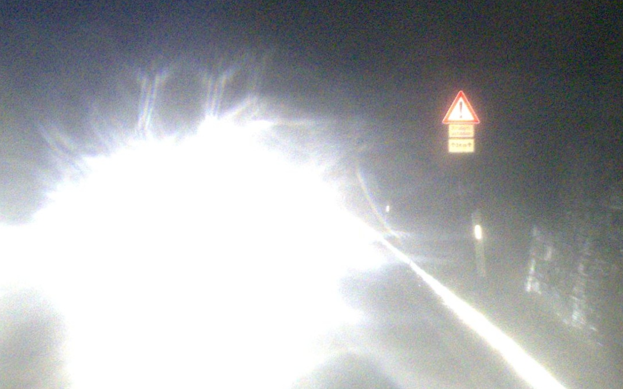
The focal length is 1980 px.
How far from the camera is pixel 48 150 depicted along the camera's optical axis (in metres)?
51.4

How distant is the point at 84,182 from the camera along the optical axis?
5154cm

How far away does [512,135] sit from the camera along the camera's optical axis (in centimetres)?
4450

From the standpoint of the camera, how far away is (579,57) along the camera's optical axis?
44371 mm

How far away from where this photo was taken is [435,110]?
146 feet

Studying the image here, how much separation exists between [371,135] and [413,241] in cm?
257

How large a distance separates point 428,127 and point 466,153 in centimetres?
104

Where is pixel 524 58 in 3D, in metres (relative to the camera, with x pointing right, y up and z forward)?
(4.78, 3.04, 44.41)

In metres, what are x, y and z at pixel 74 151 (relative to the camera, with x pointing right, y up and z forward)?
(-6.12, 1.12, 51.44)

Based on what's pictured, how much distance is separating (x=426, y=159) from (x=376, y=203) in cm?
149

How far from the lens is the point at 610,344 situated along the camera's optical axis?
15857mm

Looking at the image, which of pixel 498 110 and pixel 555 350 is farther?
pixel 498 110

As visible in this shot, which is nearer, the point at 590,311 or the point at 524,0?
the point at 590,311

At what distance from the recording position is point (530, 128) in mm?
44399

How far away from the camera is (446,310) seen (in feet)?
75.7

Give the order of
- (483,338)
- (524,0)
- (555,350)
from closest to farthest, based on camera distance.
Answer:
1. (555,350)
2. (483,338)
3. (524,0)

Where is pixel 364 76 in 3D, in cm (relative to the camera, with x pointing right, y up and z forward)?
(119, 265, 4468)

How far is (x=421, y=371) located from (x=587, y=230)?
16.7ft

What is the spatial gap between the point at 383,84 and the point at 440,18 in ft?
6.38

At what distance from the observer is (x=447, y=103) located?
44622 mm

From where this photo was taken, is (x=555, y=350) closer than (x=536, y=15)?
Yes

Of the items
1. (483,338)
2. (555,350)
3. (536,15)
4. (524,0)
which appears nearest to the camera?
(555,350)

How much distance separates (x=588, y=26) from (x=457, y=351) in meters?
28.3
